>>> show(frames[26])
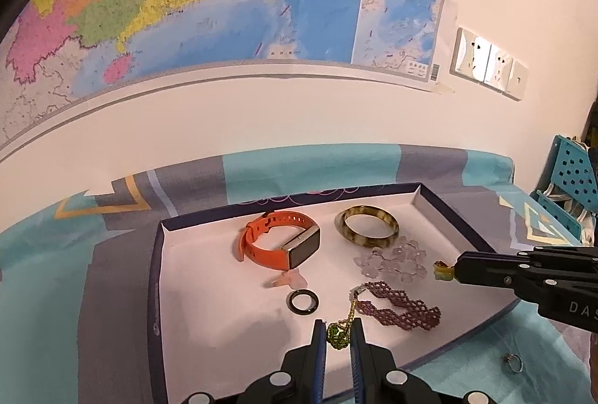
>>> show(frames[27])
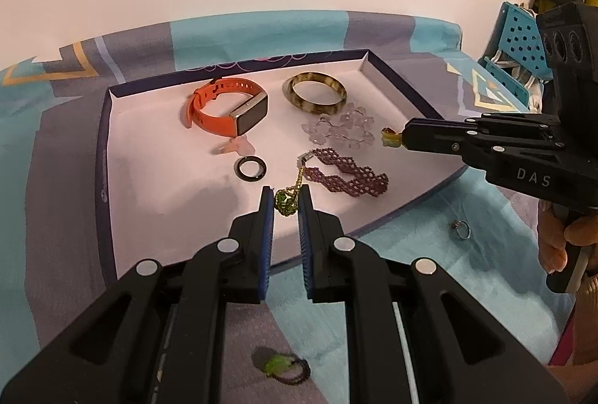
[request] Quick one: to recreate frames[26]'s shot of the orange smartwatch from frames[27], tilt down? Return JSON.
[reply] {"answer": "no"}
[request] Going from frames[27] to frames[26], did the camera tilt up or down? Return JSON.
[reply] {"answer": "up"}
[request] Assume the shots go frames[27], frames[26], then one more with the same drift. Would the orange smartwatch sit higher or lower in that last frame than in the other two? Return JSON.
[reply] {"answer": "lower"}
